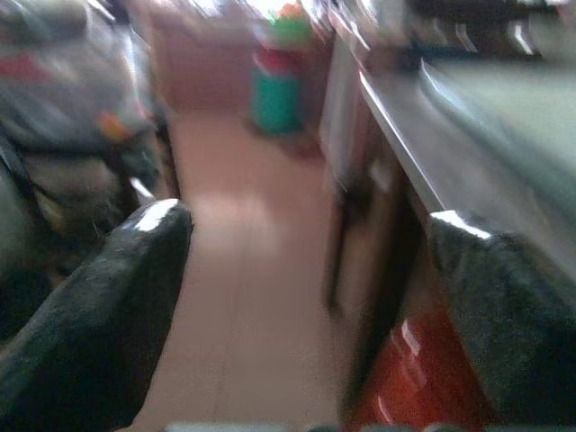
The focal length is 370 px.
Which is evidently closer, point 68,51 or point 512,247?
point 512,247

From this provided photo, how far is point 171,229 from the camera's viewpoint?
86 mm

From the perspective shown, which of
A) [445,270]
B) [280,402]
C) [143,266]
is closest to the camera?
[143,266]

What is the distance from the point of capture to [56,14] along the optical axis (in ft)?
3.036

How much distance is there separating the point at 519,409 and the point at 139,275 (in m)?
0.074

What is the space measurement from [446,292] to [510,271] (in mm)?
25

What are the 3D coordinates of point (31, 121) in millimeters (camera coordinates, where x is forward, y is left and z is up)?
(1031, 724, 254)

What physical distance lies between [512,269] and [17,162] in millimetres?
1309

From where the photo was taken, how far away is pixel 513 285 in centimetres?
6.9

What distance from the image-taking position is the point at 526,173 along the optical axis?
0.275 m

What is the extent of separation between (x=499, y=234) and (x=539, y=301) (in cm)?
2.0

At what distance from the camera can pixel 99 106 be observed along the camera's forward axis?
1027 millimetres

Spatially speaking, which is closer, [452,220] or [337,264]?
[452,220]

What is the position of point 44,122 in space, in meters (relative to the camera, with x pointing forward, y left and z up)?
(1.037, 0.690, 0.253)

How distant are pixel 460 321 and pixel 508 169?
0.248 m

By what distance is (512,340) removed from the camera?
6.9 cm

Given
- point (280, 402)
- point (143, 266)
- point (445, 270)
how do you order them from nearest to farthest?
point (143, 266)
point (445, 270)
point (280, 402)

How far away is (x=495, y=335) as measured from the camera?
73 millimetres

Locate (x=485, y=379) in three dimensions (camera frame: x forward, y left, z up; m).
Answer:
(0.075, -0.040, -0.034)

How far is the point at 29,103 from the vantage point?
100.5cm

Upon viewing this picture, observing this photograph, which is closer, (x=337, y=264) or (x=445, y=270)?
(x=445, y=270)

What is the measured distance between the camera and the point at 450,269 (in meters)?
0.091

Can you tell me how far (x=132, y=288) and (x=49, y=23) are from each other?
1147 millimetres
